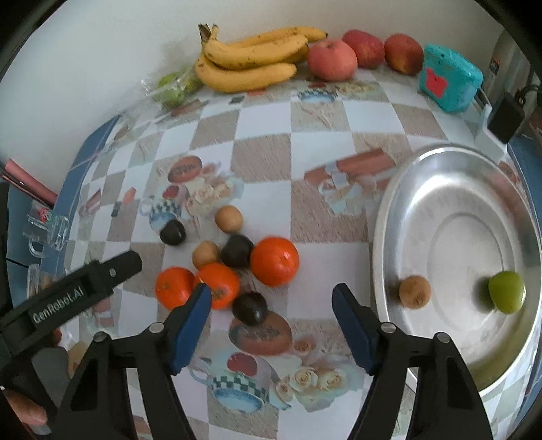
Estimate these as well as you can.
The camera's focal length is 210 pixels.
How wide do my fingers need to spread to hold the dark round fruit? A rough figure will do.

3 cm

Depth reading at the shiny metal bowl? A rough figure will do.

13 cm

How far would I have to move to get from the brown kiwi seen at (415, 292) to the glossy checkered tablecloth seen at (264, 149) in a straight line? A rough figure will do.

19 cm

